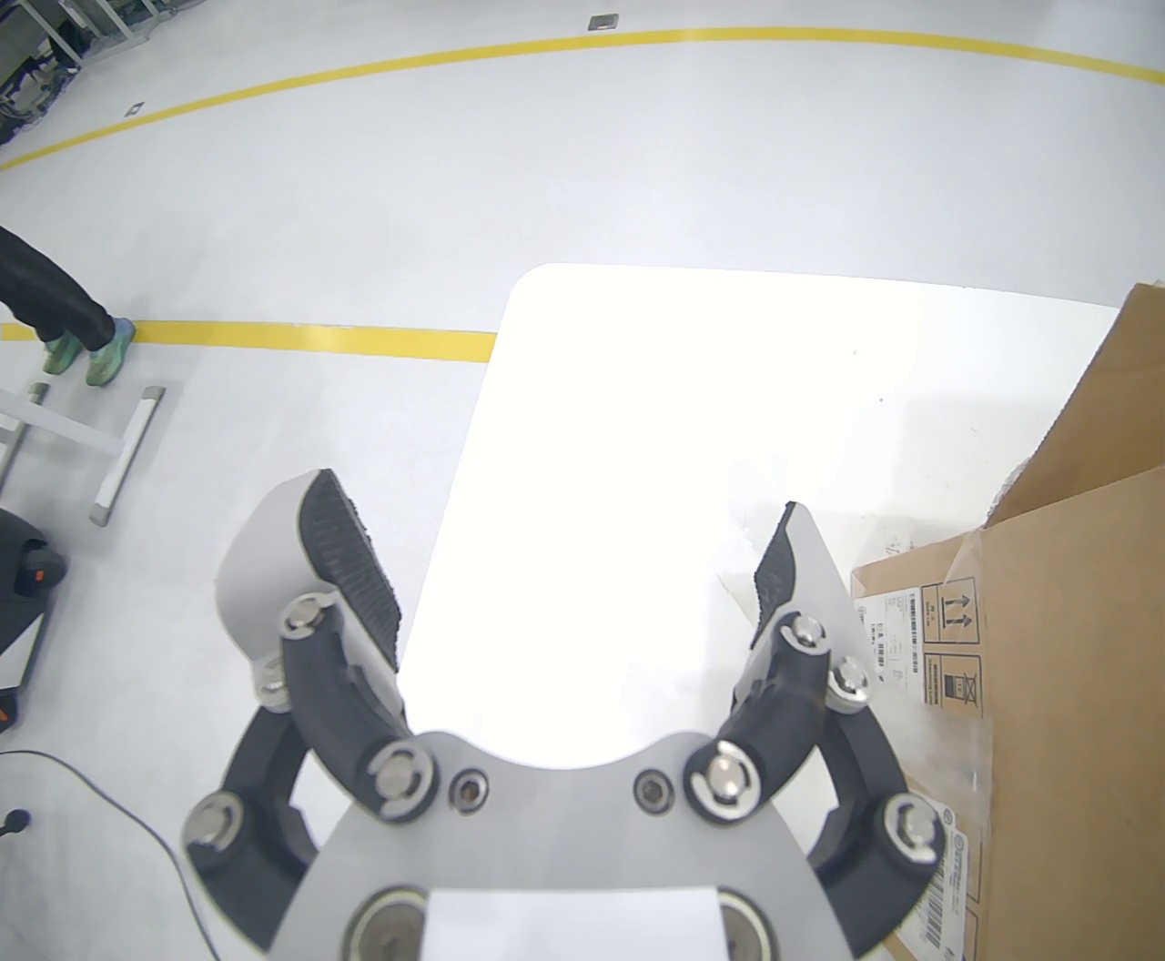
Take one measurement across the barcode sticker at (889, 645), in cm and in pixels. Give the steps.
Real size: about 5.7 cm
Edges: (888, 593), (891, 683)
Size in the image = sqrt((891 - 888)^2 + (683 - 593)^2) = 90 px
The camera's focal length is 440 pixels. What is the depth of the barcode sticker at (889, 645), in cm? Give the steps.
Depth = focal length * real size / size in the image = 440 * 5.7 / 90 = 27.9 cm
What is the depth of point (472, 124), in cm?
155.5
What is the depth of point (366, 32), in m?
1.915
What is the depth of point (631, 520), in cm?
40.0
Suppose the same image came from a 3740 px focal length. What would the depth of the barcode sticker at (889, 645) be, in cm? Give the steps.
Depth = focal length * real size / size in the image = 3740 * 5.7 / 90 = 236.9 cm
